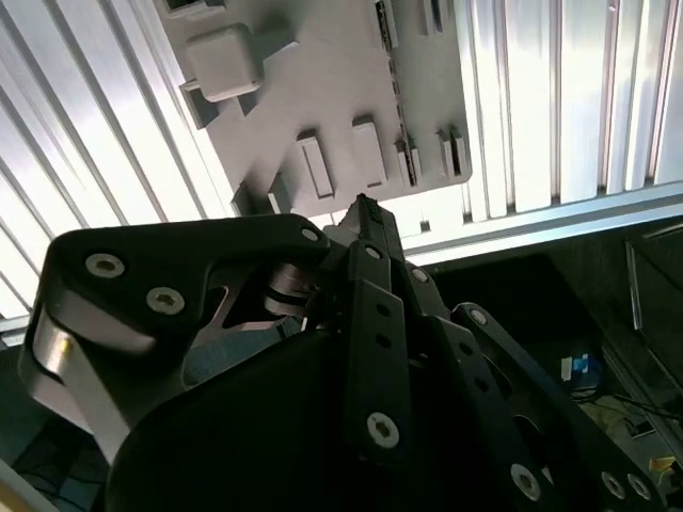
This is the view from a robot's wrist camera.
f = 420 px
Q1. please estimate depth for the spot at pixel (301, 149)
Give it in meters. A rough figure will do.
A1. About 0.34m from the camera.

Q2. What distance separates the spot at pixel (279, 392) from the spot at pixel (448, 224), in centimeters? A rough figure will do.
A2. Roughly 35cm.

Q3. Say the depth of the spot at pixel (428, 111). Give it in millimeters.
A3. Its depth is about 336mm.

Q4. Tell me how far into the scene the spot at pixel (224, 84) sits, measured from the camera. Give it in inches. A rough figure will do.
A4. That's 8in.

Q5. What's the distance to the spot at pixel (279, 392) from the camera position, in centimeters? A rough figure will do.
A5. It's about 7cm away.

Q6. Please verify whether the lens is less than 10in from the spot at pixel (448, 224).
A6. no

